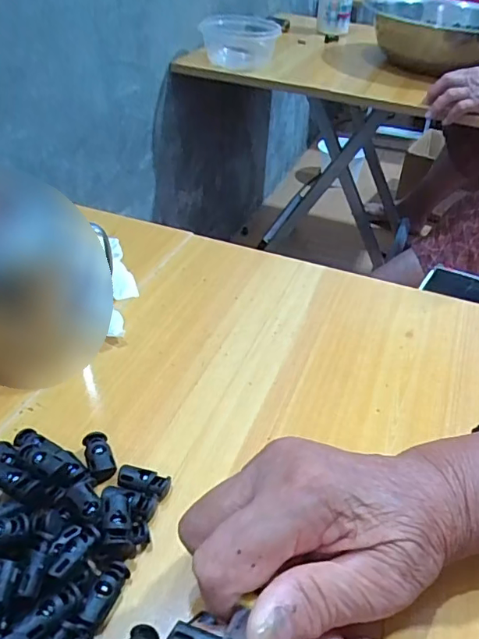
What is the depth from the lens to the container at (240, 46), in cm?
91.5
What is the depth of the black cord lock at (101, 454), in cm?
28.4
